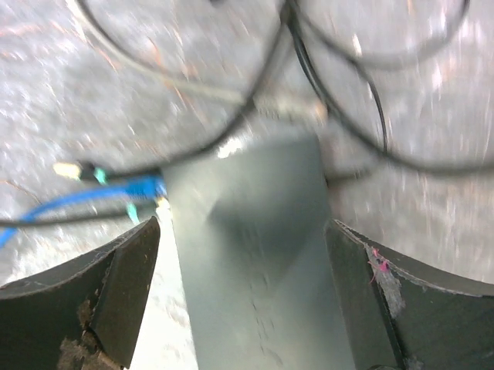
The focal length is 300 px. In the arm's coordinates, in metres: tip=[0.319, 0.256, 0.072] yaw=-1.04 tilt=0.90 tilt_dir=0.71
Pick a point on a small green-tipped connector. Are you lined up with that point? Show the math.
Small green-tipped connector: at (93, 173)
Going straight down, the gripper lands at: (254, 221)
Gap right in the picture: about -0.127 m
Gap up in the picture: about 0.032 m
Picture right, in the arm's axes = (cos(yaw), sin(yaw)) = (cos(-1.04), sin(-1.04)) = (0.506, -0.862)
Picture up, in the arm's axes = (-sin(yaw), cos(yaw)) = (0.862, 0.506)
Move = gap right * picture right + gap up * picture up = -0.127 * (0.506, -0.862) + 0.032 * (0.862, 0.506) = (-0.037, 0.126) m
Goal = tip + move = (0.319, 0.256) + (-0.037, 0.126) = (0.282, 0.382) m
Length of the move = sqrt((-0.037)^2 + 0.126^2) = 0.131 m
Lined up (within 0.02 m)? 0.131 >= 0.02, so no
